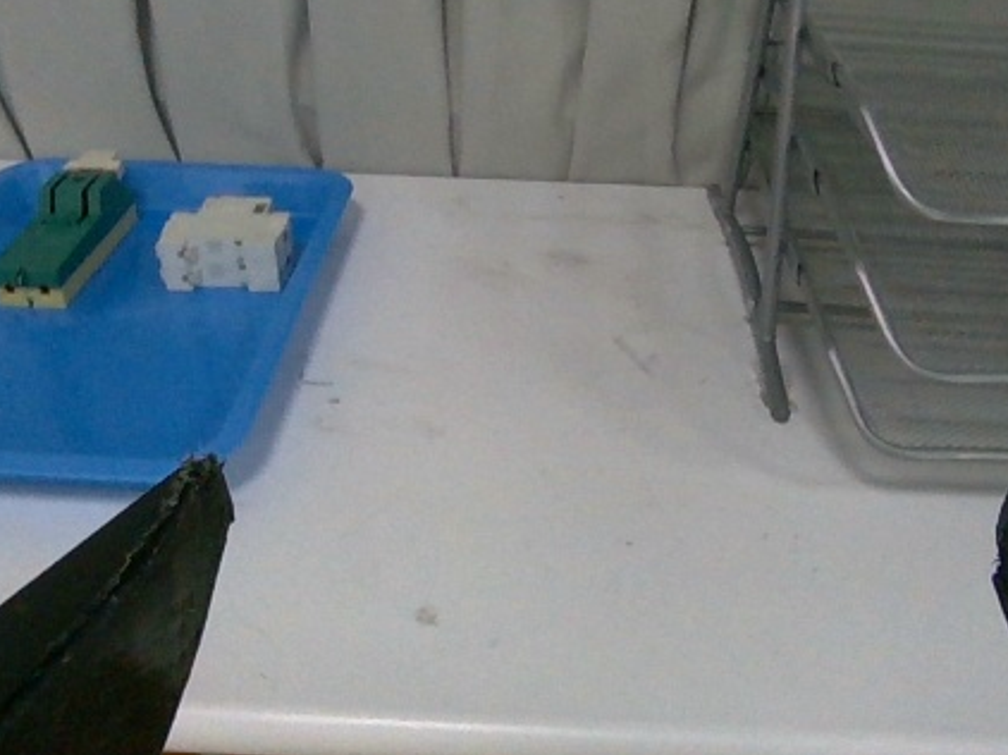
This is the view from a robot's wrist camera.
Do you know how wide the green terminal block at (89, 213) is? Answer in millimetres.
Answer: 53
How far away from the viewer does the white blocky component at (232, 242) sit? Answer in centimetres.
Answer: 57.9
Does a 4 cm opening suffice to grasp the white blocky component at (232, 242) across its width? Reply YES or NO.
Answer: NO
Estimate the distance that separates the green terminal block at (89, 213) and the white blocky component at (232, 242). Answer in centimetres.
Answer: 11.0
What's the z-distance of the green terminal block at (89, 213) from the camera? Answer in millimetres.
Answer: 613
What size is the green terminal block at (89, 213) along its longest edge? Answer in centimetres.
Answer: 11.6
